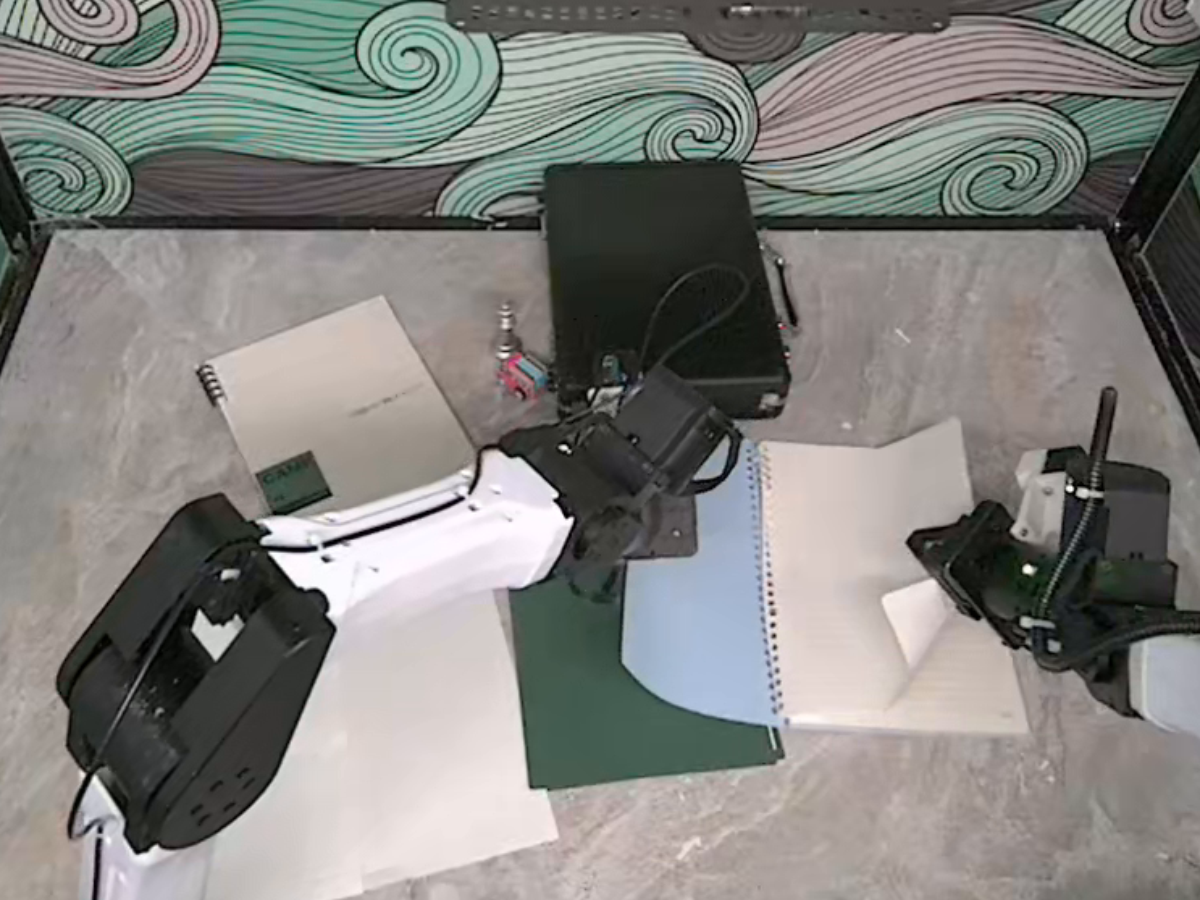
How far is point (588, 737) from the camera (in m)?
0.89
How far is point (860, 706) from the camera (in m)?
0.89
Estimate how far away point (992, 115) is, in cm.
117.9
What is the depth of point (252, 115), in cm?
120.2
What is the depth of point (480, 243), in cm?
122.8
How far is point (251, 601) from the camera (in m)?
0.53
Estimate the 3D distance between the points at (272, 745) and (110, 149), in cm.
86.8
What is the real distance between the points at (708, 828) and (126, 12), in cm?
86.2
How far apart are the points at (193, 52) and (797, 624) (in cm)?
75.6
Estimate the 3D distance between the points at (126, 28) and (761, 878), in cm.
90.3
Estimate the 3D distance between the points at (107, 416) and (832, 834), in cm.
71.1
